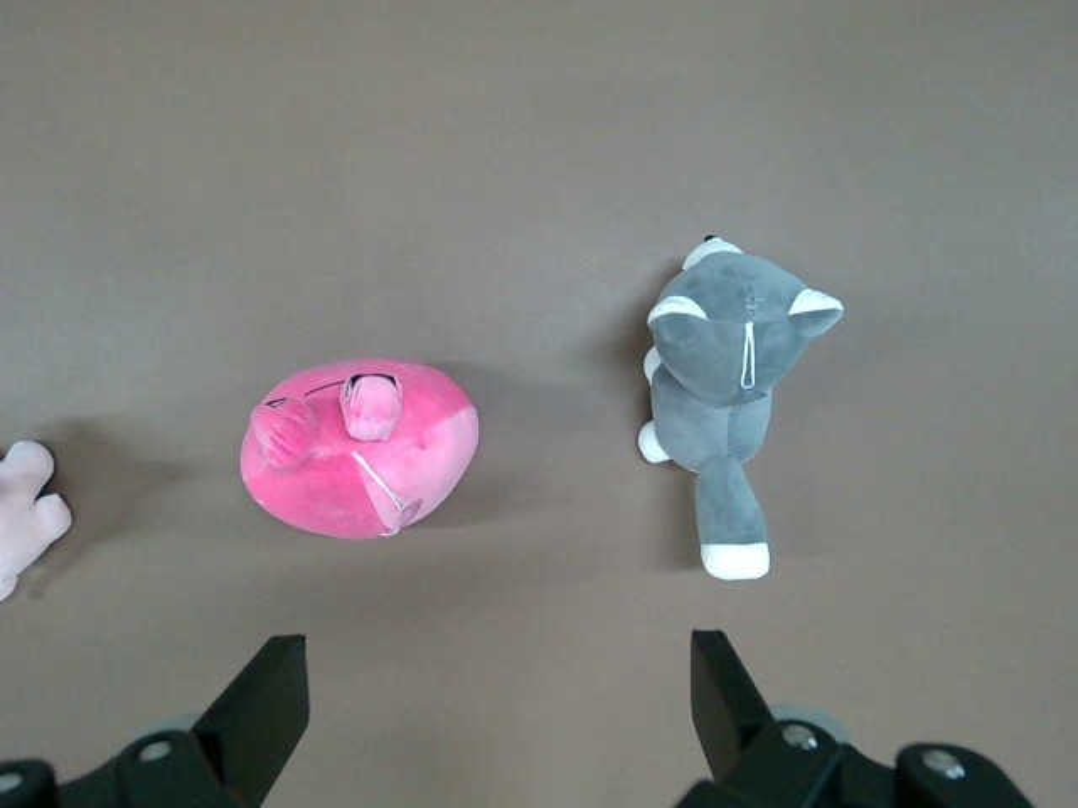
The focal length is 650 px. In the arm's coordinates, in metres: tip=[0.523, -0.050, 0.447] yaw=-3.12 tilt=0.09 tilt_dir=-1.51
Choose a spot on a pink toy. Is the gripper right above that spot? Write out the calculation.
Pink toy: at (357, 445)
Where the gripper would land: (529, 455)
Offset right in the picture ≈ -0.118 m
Offset up in the picture ≈ 0.025 m
Picture right, in the arm's axes = (cos(yaw), sin(yaw)) = (cos(-3.12), sin(-3.12)) = (-1.000, -0.022)
Picture up, in the arm's axes = (-sin(yaw), cos(yaw)) = (0.022, -1.000)
Move = offset right × picture right + offset up × picture up = -0.118 × (-1.000, -0.022) + 0.025 × (0.022, -1.000) = (0.119, -0.022) m
Goal = tip + move = (0.523, -0.050) + (0.119, -0.022) = (0.642, -0.072) m
Length of the move = √(0.119² + (-0.022)²) = 0.121 m
Lined up (within 0.02 m)? 0.121 ≥ 0.02, so no
